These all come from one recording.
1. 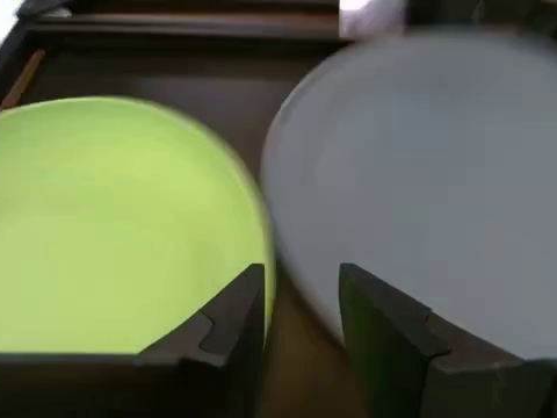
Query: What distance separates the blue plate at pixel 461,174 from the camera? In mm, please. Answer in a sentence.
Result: It's about 235 millimetres away.
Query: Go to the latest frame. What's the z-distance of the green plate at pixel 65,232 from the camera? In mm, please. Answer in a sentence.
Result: The depth is 213 millimetres.
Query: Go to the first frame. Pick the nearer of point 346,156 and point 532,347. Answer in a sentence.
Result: I'd say point 532,347.
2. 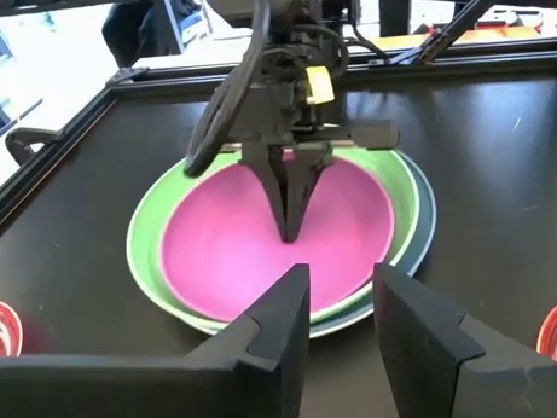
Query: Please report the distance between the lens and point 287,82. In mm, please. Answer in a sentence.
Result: It's about 276 millimetres away.
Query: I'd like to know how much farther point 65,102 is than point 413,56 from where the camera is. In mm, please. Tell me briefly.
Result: Looks like 2244 millimetres.
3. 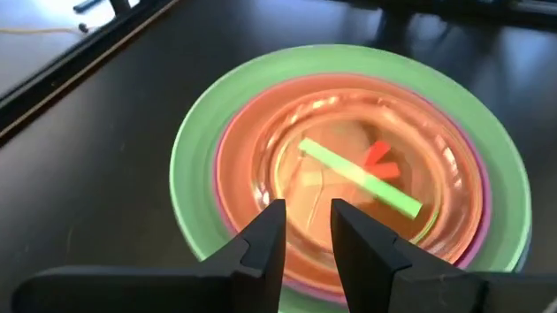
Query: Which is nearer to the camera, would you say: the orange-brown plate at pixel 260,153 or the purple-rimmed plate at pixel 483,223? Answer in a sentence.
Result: That would be the purple-rimmed plate.
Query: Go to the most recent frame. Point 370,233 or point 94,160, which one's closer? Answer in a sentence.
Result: Point 370,233 is the nearer one.
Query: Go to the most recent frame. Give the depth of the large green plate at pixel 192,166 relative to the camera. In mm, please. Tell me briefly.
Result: Around 207 millimetres.
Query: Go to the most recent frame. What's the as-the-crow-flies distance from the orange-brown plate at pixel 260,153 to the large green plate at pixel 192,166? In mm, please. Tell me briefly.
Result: 50 millimetres
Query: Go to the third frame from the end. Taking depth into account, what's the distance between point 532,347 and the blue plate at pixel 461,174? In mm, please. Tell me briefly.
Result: Looks like 103 millimetres.
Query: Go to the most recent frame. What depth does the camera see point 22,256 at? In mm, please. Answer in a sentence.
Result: The camera is 210 millimetres from point 22,256.
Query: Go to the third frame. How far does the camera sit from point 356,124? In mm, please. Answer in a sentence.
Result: Its depth is about 237 millimetres.
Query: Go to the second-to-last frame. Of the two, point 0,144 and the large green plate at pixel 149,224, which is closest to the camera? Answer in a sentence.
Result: The large green plate at pixel 149,224 is the nearer one.
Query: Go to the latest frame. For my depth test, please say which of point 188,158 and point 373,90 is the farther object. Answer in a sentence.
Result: Point 373,90 is further away.
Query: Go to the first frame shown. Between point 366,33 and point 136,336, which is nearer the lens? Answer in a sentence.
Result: Point 136,336 is the nearer one.
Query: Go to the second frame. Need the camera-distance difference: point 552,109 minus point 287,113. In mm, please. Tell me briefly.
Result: 189 millimetres farther.
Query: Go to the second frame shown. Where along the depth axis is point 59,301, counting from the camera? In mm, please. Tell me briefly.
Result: Somewhere near 360 millimetres.
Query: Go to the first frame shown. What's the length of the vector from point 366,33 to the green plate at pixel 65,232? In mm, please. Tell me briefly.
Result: About 248 millimetres.
